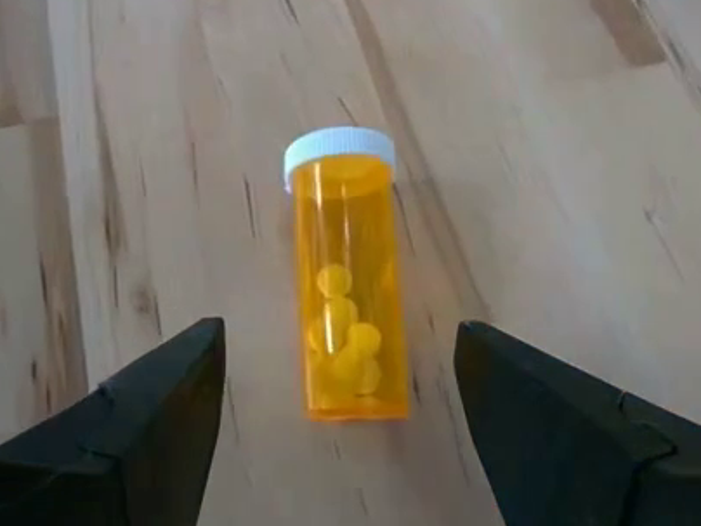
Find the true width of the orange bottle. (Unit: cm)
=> 2.4 centimetres
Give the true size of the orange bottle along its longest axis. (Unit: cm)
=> 6.4 centimetres
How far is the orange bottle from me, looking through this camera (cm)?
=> 12.8 centimetres
